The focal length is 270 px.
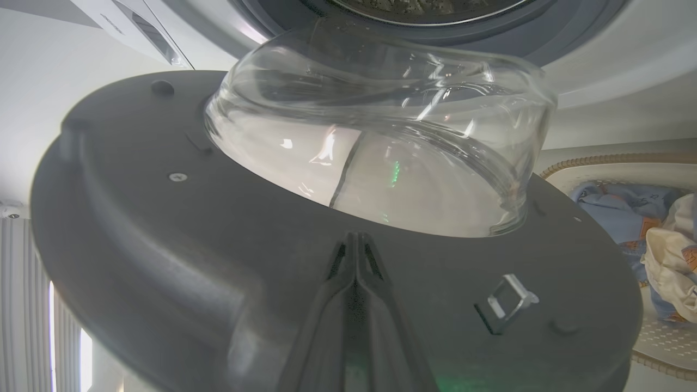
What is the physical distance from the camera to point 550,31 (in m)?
0.28

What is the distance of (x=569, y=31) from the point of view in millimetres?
256

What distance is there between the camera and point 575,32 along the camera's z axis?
0.823ft

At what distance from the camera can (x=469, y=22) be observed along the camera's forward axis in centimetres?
34.6

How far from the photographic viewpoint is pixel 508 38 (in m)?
0.32
